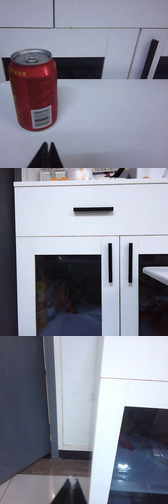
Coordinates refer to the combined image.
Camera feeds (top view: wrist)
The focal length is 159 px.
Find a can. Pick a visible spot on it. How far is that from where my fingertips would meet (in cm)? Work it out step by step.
Where the fingertips would meet: at (47, 145), depth ~ 9.6 cm
Can: at (33, 90), depth ~ 20.4 cm
Ahead = object depth - fingertip depth = 20.4 - 9.6 = 10.8 cm
Right of the fingertips ~ -2.8 cm
Down from the fingertips ~ -2.8 cm
Distance = sqrt(ahead**2 + right**2 + down**2) = sqrt(10.8**2 + (-2.8)**2 + (-2.8)**2) = 11.5 cm
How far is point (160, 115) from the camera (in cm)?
29.5
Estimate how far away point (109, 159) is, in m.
0.217
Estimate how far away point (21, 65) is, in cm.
19.2
